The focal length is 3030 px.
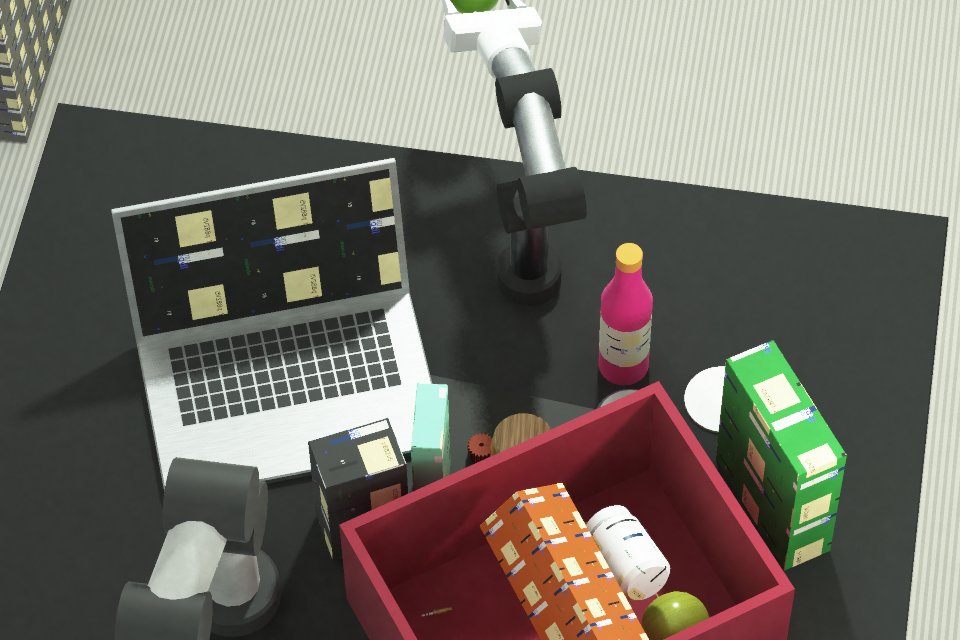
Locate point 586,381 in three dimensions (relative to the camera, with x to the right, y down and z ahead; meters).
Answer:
(0.127, 0.073, 3.619)

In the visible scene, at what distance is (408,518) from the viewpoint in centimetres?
335.6

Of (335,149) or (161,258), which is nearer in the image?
(161,258)

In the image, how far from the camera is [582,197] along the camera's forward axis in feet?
11.03

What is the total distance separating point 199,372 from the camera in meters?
3.62

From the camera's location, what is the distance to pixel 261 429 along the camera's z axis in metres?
3.57

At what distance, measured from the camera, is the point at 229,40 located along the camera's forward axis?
4.95 m

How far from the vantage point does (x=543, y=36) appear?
4.94 metres

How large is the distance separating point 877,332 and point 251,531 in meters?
0.86

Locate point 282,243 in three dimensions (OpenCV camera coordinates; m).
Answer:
(-0.234, -0.090, 3.586)

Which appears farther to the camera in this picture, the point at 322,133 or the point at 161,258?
the point at 322,133

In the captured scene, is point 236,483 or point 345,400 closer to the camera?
point 236,483

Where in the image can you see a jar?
(629, 552)

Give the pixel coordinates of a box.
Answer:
[779, 454]

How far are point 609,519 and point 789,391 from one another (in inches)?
9.63

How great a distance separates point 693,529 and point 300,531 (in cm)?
45.4

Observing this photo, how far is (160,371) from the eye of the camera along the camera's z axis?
11.873 feet

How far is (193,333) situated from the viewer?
3.65 m

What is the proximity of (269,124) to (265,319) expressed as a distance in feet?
4.05
